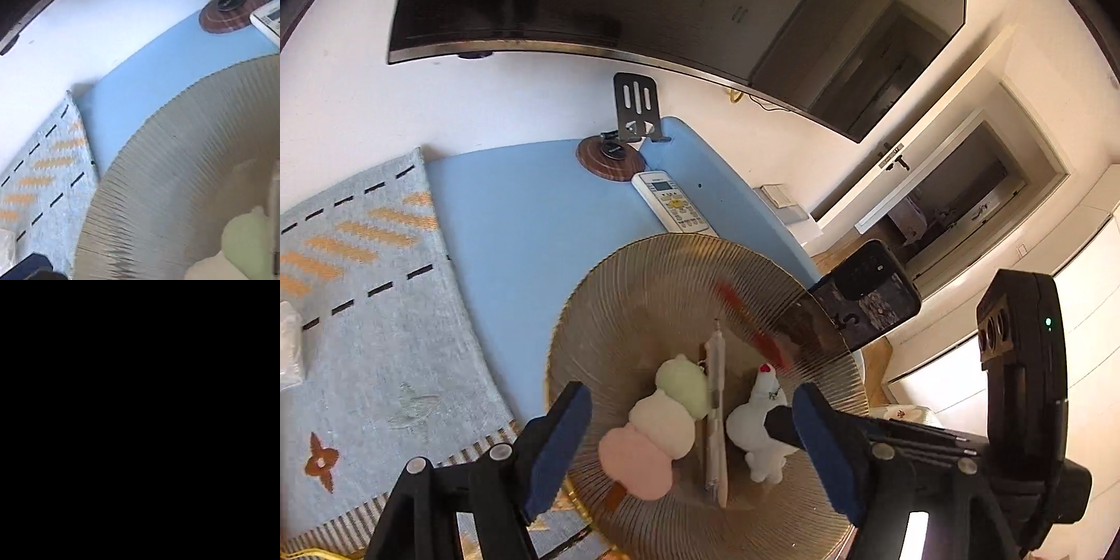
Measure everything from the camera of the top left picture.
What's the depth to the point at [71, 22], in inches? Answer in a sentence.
Seen from the camera, the point at [71, 22] lies at a depth of 15.6 inches.
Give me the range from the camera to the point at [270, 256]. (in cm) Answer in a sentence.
From the lens, the point at [270, 256] is about 17.1 centimetres away.
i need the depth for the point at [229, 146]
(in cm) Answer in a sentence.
The distance from the camera to the point at [229, 146] is 22.6 centimetres.
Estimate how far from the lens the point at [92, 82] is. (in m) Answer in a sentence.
The range from the camera to the point at [92, 82] is 0.463 metres.
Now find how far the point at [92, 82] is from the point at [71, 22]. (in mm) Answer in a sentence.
The distance from the point at [71, 22] to the point at [92, 82] is 99 millimetres.
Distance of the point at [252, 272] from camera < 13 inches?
yes
